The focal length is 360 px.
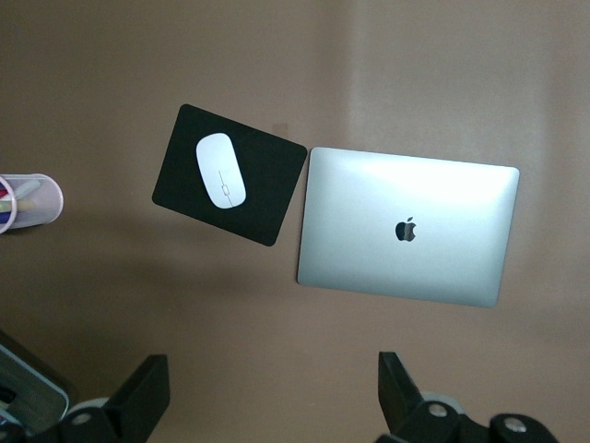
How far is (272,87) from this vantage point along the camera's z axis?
52.7 cm

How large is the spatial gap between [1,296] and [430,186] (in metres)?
0.724

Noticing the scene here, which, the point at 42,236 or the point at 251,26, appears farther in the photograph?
the point at 42,236

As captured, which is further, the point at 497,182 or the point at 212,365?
the point at 212,365

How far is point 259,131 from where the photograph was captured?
0.536 m

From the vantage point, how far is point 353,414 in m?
0.580

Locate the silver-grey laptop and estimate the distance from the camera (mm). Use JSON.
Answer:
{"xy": [406, 226], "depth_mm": 530}

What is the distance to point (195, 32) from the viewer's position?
526mm

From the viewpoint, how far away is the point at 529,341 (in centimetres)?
54.3

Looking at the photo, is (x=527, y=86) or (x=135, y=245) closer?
(x=527, y=86)

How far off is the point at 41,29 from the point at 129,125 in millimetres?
194

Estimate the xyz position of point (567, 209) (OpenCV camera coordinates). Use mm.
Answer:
(393, -24, 516)

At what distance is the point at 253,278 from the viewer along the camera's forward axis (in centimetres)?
56.5

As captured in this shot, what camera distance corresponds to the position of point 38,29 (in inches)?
21.37

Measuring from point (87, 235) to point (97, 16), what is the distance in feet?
1.107

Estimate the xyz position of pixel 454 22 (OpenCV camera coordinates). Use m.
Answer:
(0.219, -0.284, 0.497)

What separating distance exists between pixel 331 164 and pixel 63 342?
0.541 metres

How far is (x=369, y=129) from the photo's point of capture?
0.524 meters
